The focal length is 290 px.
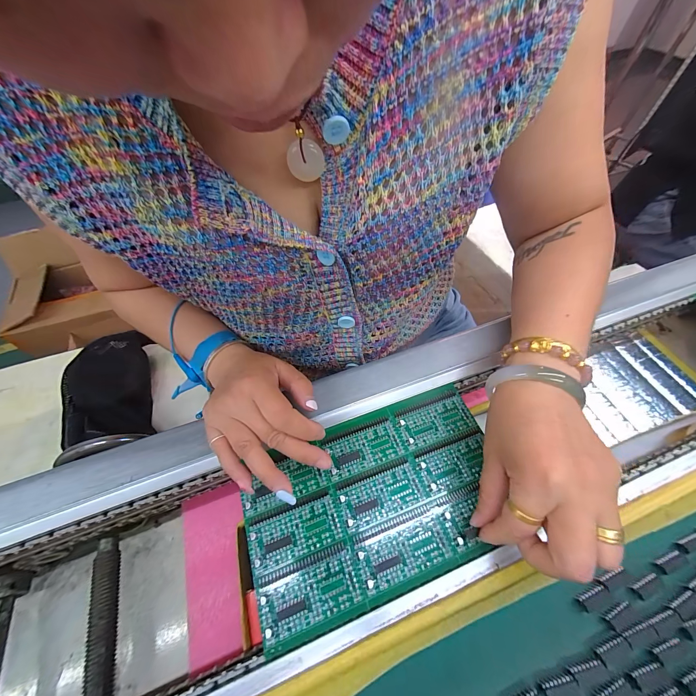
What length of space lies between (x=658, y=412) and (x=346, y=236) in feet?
1.435

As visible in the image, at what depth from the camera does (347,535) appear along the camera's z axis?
0.219m

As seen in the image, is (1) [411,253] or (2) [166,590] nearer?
(1) [411,253]

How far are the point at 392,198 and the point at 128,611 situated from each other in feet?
1.426

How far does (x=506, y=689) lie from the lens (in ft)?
0.548

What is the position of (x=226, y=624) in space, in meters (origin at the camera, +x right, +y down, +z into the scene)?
(-0.108, 0.245, 0.261)

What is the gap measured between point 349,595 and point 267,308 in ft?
0.742

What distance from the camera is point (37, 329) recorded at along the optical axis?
0.842 meters

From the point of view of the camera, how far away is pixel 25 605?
0.277 metres

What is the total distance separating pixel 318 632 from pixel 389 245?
27.6 cm

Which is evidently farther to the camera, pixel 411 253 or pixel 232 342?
pixel 232 342

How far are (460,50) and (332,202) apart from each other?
0.113 metres

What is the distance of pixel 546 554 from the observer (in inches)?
6.51

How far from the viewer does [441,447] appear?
0.254m

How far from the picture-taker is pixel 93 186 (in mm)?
193

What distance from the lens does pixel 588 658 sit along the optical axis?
0.171 meters

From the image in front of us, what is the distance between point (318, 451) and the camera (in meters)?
0.228

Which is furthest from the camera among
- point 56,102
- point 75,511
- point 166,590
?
point 166,590

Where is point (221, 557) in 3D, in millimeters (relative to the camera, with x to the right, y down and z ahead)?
(-124, 204, 287)

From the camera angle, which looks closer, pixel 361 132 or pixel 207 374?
pixel 361 132

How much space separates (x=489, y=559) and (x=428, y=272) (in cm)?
22.8

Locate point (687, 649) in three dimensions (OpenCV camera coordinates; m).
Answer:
(0.197, 0.175, 0.171)

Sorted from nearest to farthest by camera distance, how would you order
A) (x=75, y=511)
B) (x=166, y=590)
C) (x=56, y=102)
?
(x=56, y=102) < (x=75, y=511) < (x=166, y=590)
